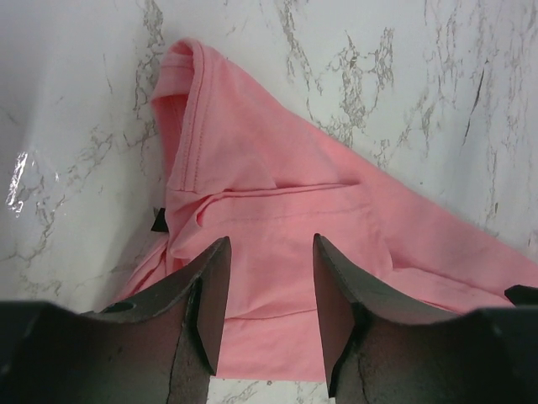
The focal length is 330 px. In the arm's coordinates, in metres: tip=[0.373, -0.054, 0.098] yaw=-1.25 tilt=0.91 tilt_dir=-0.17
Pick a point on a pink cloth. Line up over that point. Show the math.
Pink cloth: at (256, 177)
Going straight down, the gripper lands at: (216, 223)
Gap right in the image ≈ 0.028 m
Gap up in the image ≈ 0.028 m
Image right, in the arm's axes = (cos(yaw), sin(yaw)) = (cos(-1.25), sin(-1.25)) = (0.315, -0.949)
Image up, in the arm's axes = (-sin(yaw), cos(yaw)) = (0.949, 0.315)
Move = gap right × image right + gap up × image up = 0.028 × (0.315, -0.949) + 0.028 × (0.949, 0.315) = (0.035, -0.018) m
Goal = tip + move = (0.373, -0.054) + (0.035, -0.018) = (0.408, -0.072) m
Distance to move = √(0.035² + (-0.018)²) = 0.039 m
Lined up before moving (within 0.02 m)? 0.039 ≥ 0.02, so no
